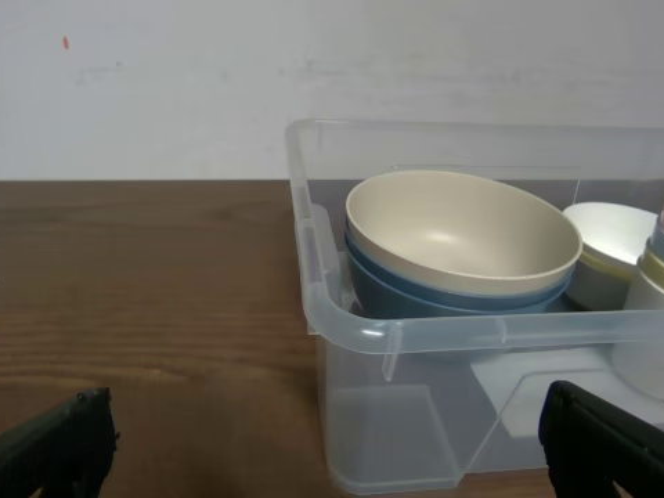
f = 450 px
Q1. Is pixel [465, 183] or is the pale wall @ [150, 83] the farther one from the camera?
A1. the pale wall @ [150, 83]

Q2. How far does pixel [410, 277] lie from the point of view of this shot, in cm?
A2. 27.8 cm

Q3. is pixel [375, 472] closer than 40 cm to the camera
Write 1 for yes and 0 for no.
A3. 1

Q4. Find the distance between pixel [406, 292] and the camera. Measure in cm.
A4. 28.3 cm

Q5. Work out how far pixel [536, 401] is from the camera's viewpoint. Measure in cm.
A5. 21.5 cm

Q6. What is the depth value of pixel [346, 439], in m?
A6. 0.226 m

